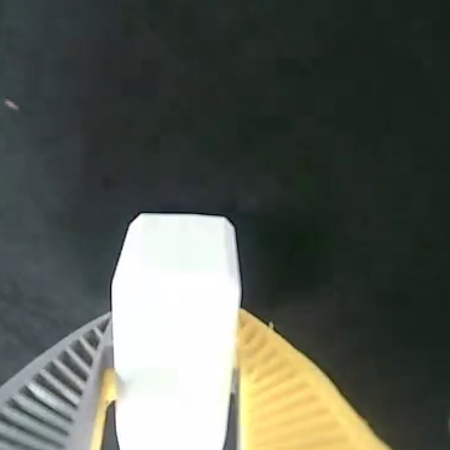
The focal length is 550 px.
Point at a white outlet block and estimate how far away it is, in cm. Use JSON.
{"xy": [177, 278], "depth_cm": 9.5}
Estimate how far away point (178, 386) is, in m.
0.107
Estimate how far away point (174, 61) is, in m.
0.104
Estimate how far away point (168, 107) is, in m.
0.108
